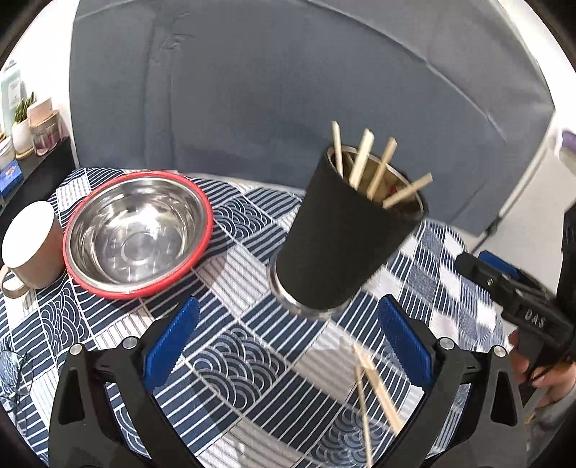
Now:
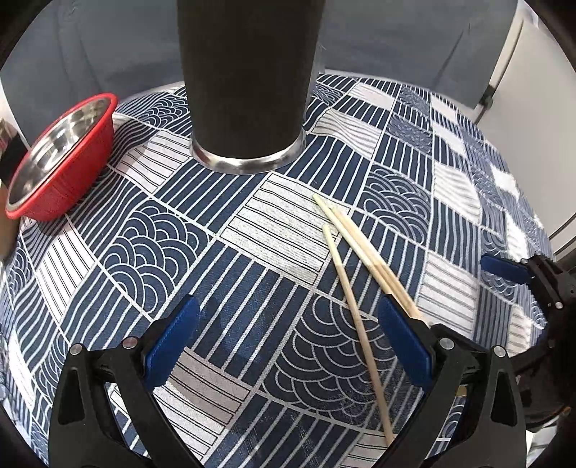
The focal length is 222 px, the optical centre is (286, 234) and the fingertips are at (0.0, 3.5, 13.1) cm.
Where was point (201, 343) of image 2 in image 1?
[275, 431]
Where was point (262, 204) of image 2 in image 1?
[321, 346]
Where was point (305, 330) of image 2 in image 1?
[335, 427]
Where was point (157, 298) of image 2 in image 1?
[246, 401]
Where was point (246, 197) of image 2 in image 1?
[312, 339]
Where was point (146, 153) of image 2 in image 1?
[227, 269]
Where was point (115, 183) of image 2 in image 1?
[198, 289]
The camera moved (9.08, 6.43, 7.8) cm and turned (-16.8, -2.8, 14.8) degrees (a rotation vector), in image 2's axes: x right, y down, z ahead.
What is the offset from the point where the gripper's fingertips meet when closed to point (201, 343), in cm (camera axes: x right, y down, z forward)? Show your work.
Same point in image 1: (275, 431)
Lens distortion: too large to triangulate
Depth: about 11.5 cm
Right of the camera: about -5.1 cm
Down from the camera: about 6.5 cm
Offset = (right, down, depth) - fingertips = (-5.1, 6.5, 11.5) - (0.0, 3.5, 13.1) = (-5.1, 3.0, -1.6) cm
Between the fingers? no
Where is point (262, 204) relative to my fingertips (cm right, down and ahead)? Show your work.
Same point in image 1: (321, 346)
Lens distortion: too large to triangulate
Depth: about 16.7 cm
Right of the camera = (x - centre x) * depth / focal length = (262 - 286) * 16.7 / 222 = -1.8 cm
Down from the camera = (y - centre y) * depth / focal length = (204 - 234) * 16.7 / 222 = -2.3 cm
Offset = (right, down, depth) - fingertips = (-1.8, -2.3, 16.7) - (0.0, 3.5, 13.1) = (-1.8, -5.8, 3.6) cm
Between the fingers? no
